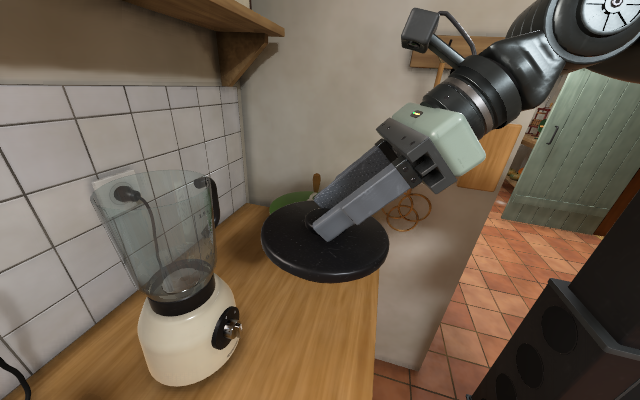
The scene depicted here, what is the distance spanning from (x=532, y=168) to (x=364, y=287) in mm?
2992

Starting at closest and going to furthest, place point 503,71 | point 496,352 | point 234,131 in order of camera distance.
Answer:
point 503,71
point 234,131
point 496,352

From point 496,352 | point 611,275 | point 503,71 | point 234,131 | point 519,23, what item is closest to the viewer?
point 503,71

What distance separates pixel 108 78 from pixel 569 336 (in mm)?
1167

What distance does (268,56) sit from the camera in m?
0.802

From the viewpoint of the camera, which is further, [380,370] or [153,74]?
[380,370]

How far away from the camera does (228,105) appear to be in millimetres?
814

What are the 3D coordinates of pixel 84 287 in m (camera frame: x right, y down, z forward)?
(-0.478, 0.178, 0.477)

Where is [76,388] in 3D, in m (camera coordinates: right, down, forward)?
(-0.423, 0.327, 0.408)

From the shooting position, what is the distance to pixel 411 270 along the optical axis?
1013 mm

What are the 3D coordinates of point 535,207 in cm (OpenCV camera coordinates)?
(250.5, 8.7, 273.0)

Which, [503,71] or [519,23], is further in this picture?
[519,23]

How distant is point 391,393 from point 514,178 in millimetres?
3813

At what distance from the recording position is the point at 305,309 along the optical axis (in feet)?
1.899

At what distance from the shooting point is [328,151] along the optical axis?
2.910 feet

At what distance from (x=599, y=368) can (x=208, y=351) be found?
0.805 meters

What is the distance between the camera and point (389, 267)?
40.78 inches

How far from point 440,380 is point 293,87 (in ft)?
5.202

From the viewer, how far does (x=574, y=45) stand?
0.550 feet

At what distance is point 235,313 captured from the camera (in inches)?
17.87

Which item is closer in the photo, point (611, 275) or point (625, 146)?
point (611, 275)

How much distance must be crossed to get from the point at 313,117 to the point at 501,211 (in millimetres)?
3330

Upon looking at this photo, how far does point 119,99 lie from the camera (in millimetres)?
480
